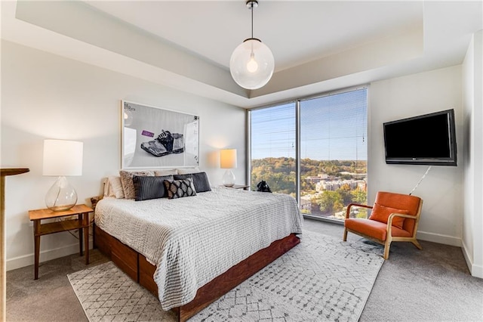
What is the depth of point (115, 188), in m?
3.092
